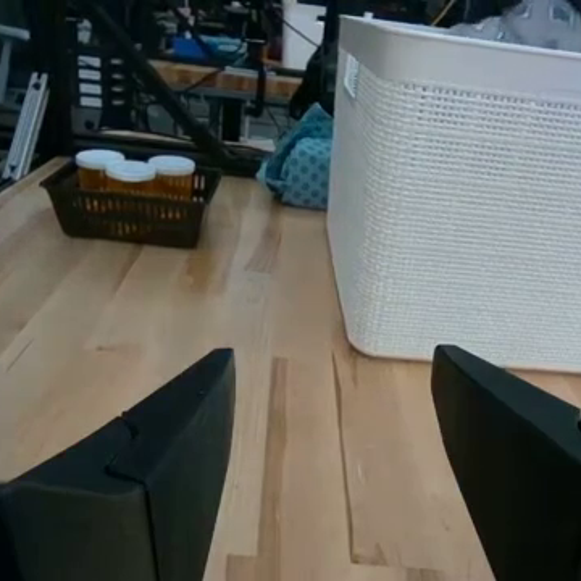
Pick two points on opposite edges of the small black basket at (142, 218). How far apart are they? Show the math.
True span ~ 14.1 cm
Edges: (51, 201), (206, 208)
Apparent span = sqrt((206 - 51)**2 + (208 - 201)**2) = 155 px
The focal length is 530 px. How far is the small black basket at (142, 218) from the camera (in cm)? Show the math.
Distance = focal length * true span / apparent span = 530 * 14.1 / 155 = 48.2 cm
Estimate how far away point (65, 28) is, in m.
0.660
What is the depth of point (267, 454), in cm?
30.2
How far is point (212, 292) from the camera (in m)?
0.448
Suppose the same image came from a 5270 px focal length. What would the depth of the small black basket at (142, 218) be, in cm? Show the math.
Distance = focal length * true span / apparent span = 5270 * 14.1 / 155 = 479.4 cm
